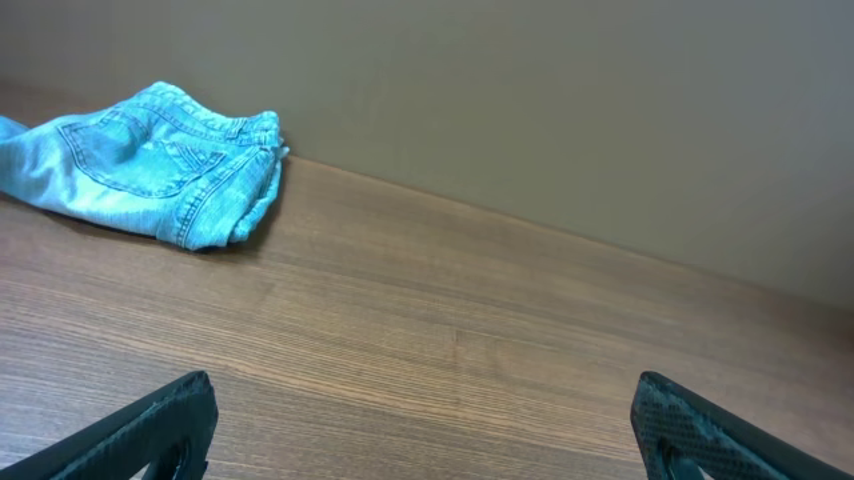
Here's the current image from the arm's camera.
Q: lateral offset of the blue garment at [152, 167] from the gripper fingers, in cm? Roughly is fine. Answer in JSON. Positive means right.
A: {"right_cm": -27}
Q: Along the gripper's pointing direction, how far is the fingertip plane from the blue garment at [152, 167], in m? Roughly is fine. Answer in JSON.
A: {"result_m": 0.34}
